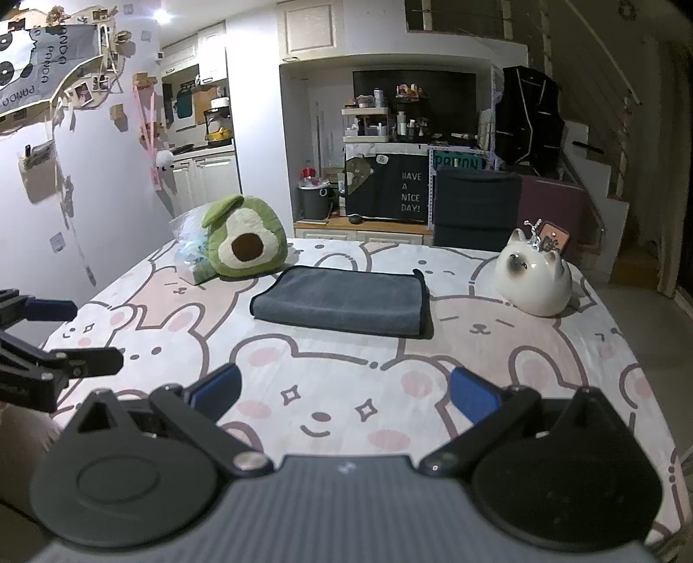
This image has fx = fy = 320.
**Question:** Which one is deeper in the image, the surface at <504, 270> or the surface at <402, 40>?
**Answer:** The surface at <402, 40>.

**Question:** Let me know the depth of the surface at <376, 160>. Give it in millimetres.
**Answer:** About 2171 mm.

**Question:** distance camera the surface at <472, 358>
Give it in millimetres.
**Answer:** About 451 mm.

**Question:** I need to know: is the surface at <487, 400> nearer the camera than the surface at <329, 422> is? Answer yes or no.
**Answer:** Yes.

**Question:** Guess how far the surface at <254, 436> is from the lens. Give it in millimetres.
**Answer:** About 353 mm.

